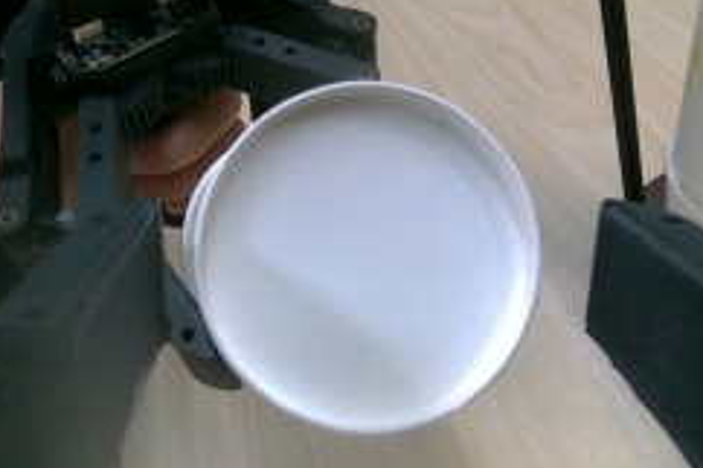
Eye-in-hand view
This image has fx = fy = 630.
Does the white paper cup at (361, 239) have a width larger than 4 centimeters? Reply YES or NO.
YES
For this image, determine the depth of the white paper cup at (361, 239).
98 millimeters
